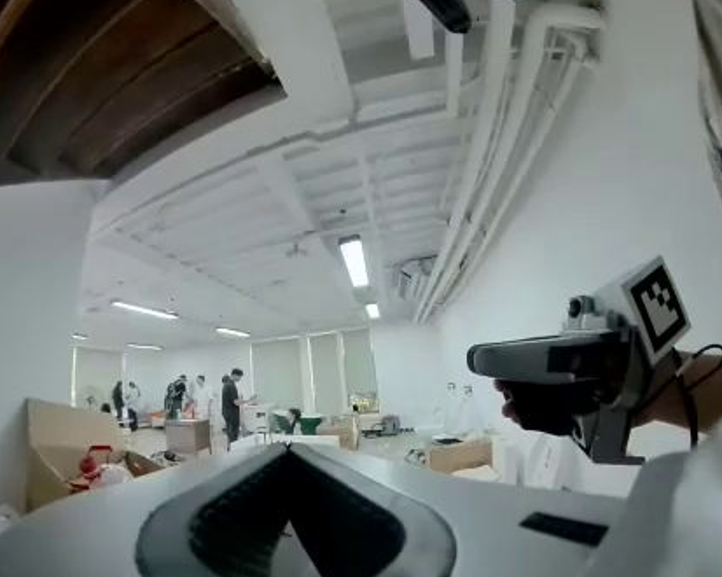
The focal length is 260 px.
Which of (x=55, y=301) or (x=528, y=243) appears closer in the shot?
(x=55, y=301)

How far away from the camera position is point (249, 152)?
1264 millimetres

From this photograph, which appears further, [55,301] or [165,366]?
[165,366]

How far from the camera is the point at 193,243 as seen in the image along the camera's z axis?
91.67 inches

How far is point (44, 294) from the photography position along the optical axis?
27.67 inches

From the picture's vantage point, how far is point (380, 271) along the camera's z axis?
362.3cm

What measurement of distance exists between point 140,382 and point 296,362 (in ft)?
12.065

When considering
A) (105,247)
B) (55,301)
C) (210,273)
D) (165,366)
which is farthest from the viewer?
(165,366)

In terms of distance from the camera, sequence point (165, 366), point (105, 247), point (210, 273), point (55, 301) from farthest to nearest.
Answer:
point (165, 366)
point (210, 273)
point (105, 247)
point (55, 301)

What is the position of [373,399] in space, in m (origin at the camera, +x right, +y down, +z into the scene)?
(0.311, 2.213, 5.107)

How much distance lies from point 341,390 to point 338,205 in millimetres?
3913

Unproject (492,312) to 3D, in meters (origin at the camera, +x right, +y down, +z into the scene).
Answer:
(1.473, 0.239, 2.958)

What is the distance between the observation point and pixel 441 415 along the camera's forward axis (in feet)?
15.714

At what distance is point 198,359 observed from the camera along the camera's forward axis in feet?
15.308

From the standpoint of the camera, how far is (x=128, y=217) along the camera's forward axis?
1.356m

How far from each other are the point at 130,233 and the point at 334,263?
2123mm

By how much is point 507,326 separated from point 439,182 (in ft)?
4.924

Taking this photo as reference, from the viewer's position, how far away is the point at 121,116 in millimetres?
774

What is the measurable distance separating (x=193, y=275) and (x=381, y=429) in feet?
15.457

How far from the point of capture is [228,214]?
80.33 inches

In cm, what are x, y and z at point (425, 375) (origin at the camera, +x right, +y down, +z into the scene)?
(134.9, 170.9, 526.6)

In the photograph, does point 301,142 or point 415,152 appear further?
point 415,152

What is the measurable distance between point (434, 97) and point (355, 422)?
5.102 m
